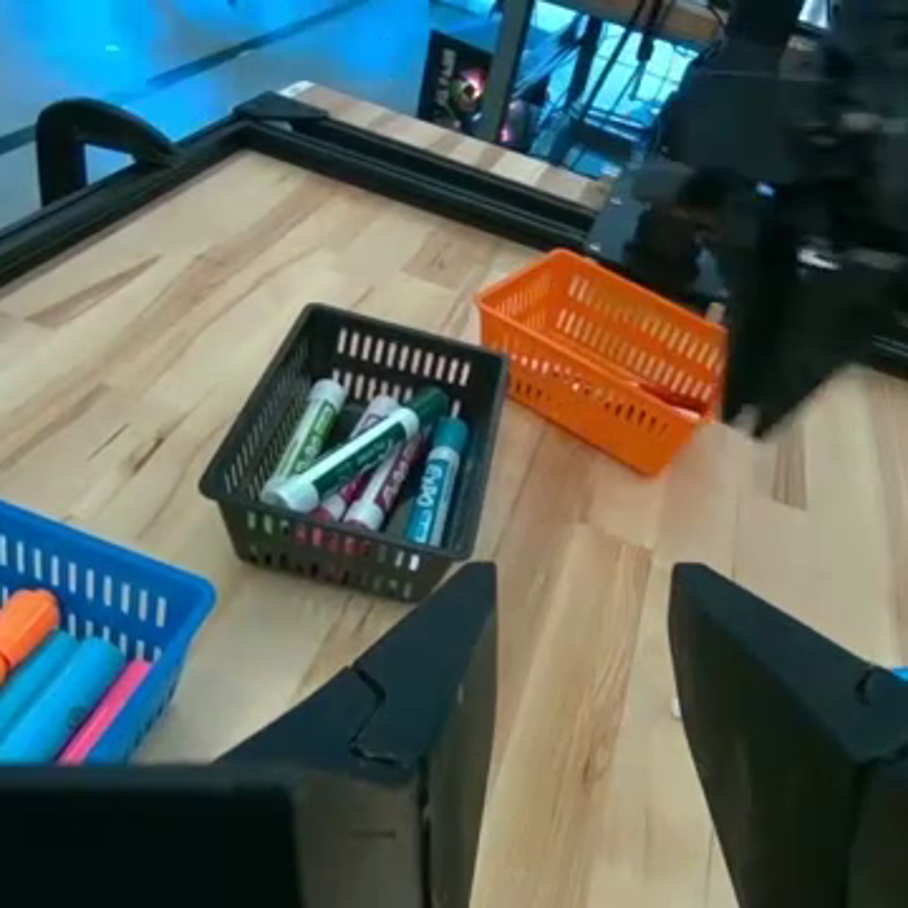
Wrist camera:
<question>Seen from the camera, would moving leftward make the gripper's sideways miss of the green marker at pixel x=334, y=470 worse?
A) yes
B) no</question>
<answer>B) no</answer>
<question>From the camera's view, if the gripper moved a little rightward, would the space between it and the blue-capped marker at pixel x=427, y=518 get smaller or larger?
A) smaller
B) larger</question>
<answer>B) larger</answer>
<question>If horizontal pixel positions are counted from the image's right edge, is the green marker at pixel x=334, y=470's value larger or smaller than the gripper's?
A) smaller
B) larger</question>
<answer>B) larger</answer>
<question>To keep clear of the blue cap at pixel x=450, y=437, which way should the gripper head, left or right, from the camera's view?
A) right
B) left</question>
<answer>A) right</answer>
